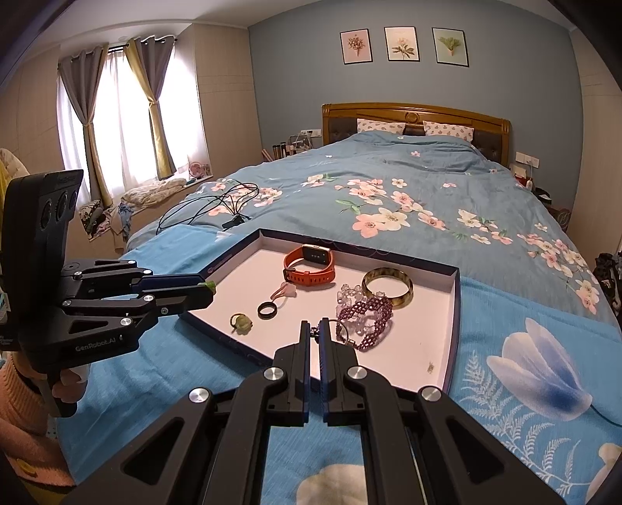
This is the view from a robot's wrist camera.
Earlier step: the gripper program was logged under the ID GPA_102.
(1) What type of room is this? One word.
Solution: Bedroom
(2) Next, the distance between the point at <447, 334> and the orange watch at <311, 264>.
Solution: About 0.20 meters.
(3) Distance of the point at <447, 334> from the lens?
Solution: About 0.21 meters.
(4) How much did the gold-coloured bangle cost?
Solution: Can't tell from the photo.
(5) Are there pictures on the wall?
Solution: Yes, there are.
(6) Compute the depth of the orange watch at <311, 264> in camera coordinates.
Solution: About 0.33 meters.
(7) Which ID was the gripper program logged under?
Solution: GPA_102
